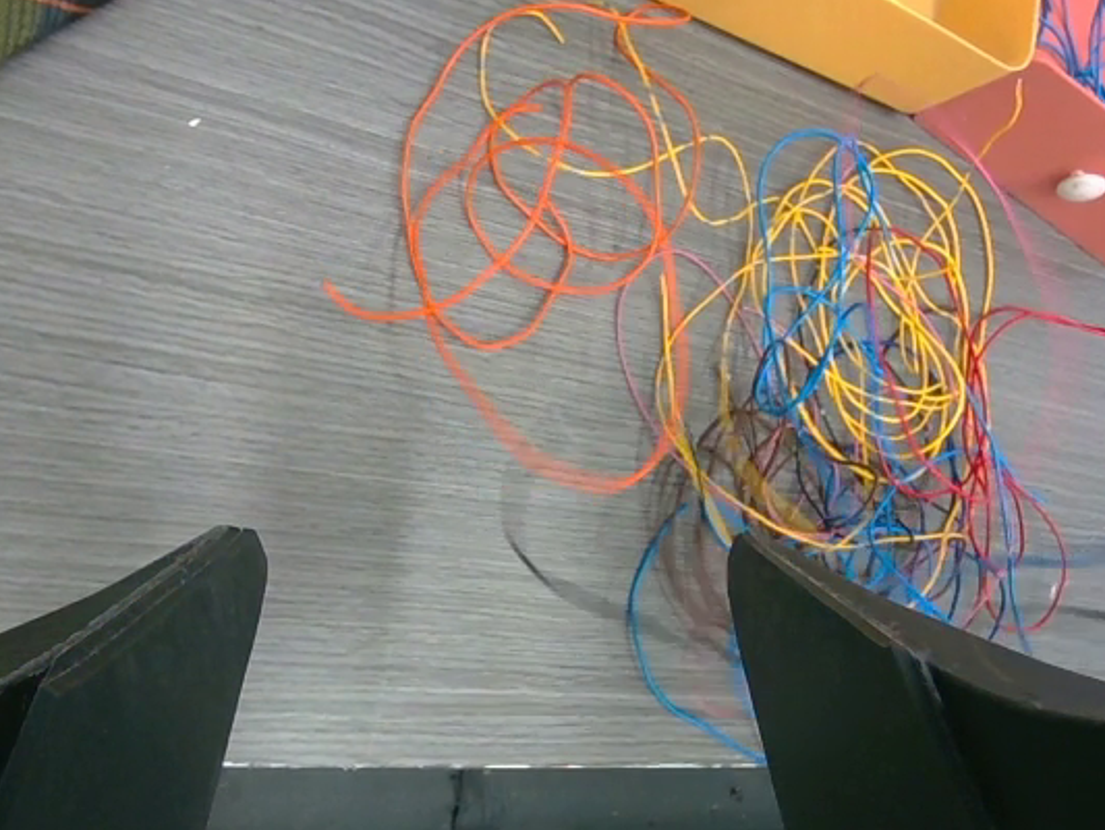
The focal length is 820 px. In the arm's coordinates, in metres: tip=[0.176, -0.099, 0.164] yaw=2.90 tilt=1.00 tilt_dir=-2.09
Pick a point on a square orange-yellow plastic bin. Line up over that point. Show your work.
Square orange-yellow plastic bin: at (913, 32)
Going straight down, the gripper lands at: (322, 534)
Gap right in the picture ≈ 0.232 m
Gap up in the picture ≈ 0.211 m
Picture right, in the arm's axes = (cos(yaw), sin(yaw)) = (cos(2.90), sin(2.90)) = (-0.971, 0.239)
Picture up, in the arm's axes = (-sin(yaw), cos(yaw)) = (-0.239, -0.971)
Move = gap right · picture right + gap up · picture up = 0.232 · (-0.971, 0.239) + 0.211 · (-0.239, -0.971) = (-0.276, -0.149) m
Target = tip + move = (0.176, -0.099) + (-0.276, -0.149) = (-0.100, -0.248) m
Length of the move = √((-0.276)² + (-0.149)²) = 0.314 m
Lined up before moving (within 0.02 m)? 0.314 ≥ 0.02, so no
